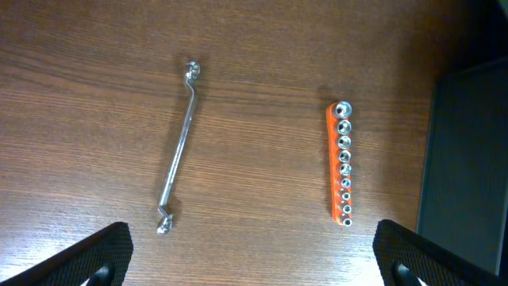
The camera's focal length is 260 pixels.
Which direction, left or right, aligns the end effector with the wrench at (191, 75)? left
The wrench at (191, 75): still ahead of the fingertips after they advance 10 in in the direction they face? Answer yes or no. no
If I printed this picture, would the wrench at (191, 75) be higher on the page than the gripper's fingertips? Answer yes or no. yes
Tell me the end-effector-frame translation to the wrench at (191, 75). left: 2.3 in; up: 0.9 in; forward: 6.8 in
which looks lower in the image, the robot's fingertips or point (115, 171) the robot's fingertips
